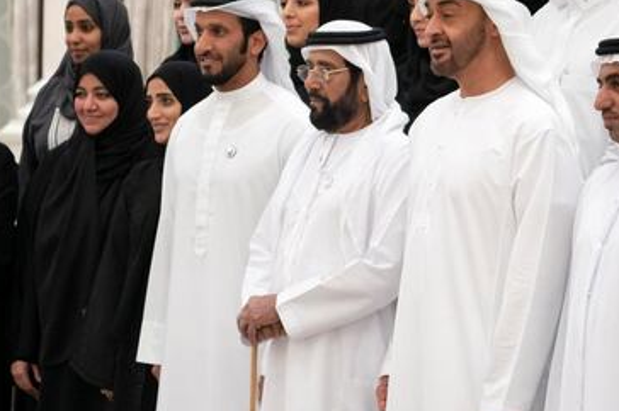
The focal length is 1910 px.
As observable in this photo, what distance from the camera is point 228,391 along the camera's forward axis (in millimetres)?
5314

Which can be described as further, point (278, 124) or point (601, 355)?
point (278, 124)

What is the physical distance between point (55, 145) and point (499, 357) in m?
2.60

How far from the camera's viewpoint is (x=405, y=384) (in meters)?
4.64

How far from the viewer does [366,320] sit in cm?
500

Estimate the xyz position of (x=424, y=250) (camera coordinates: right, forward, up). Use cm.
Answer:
(28, 467, -11)

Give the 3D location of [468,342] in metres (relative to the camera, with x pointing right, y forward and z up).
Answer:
(0.38, 4.58, -0.33)

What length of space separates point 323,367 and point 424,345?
0.42 meters

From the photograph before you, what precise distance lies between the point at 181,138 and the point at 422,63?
2.50 ft

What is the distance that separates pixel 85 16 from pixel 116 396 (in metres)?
1.54

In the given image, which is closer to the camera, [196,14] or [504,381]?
[504,381]

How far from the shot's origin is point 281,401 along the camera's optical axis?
505 centimetres

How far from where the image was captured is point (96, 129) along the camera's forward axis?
5.89 metres

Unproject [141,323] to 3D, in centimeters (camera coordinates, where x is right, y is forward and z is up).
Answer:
(-48, 553, -34)

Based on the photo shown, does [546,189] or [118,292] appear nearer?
[546,189]

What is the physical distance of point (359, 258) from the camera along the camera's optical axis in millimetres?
4922

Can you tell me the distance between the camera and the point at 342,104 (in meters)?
5.07

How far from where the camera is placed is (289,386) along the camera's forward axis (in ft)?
16.4

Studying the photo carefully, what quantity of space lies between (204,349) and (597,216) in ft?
4.87

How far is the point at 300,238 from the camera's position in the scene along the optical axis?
5.06m

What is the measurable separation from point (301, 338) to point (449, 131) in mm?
700
